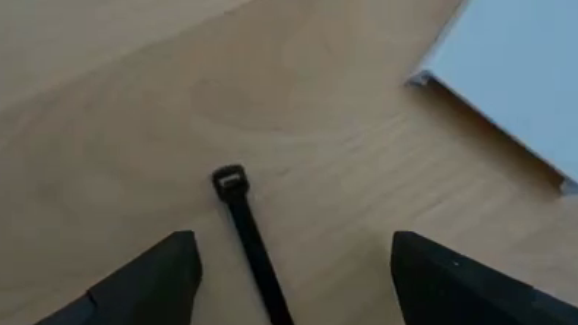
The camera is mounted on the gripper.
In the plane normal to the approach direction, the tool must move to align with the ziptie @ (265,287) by 0.7 cm to the left and 0.8 cm down.
